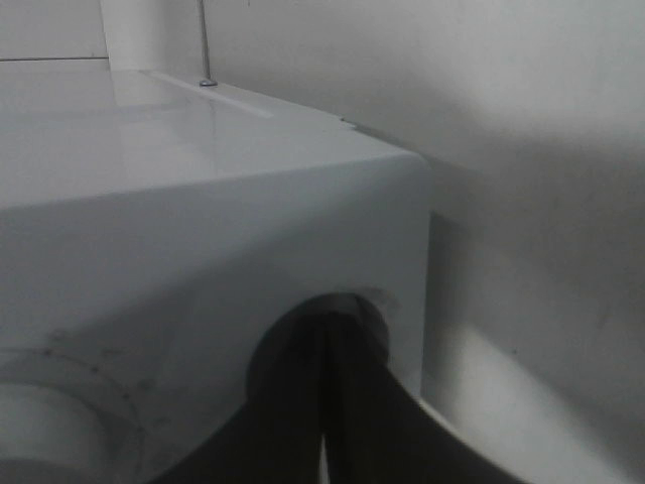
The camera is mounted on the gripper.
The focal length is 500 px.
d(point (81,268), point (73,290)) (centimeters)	0.4
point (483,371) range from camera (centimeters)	13.5
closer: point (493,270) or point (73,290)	point (73,290)
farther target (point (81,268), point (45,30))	point (45,30)
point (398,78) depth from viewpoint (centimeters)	15.0
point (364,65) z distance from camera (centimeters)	16.6
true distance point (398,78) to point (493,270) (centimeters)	6.3
